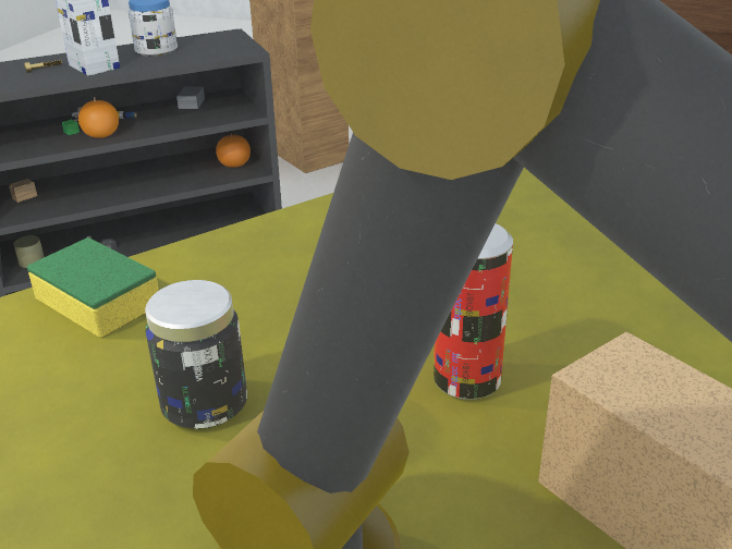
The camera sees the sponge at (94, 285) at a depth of 721 mm.
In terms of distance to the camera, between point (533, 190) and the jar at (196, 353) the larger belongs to point (533, 190).
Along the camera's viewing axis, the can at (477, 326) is 597 mm out.
